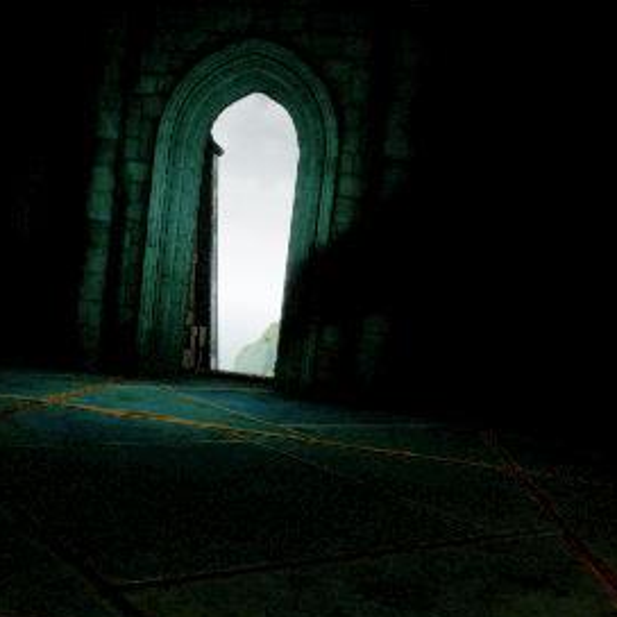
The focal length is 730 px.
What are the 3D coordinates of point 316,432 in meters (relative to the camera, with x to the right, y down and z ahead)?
(0.04, 1.17, 6.82)

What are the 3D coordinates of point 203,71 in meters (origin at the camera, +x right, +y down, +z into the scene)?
(-1.39, -2.98, 9.28)

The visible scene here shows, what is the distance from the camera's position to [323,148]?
360 inches

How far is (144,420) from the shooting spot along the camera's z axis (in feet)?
20.7

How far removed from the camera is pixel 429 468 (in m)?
5.84

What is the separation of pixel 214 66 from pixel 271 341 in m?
52.0

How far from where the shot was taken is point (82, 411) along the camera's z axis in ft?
20.8

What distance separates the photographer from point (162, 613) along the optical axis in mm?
2573

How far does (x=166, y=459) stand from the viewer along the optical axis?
4959 mm

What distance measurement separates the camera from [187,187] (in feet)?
31.3

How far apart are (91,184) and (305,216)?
278cm

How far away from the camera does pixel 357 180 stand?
9.10m

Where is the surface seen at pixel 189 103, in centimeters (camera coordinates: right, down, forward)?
(-158, -261, 933)

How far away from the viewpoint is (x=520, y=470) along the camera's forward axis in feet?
20.5
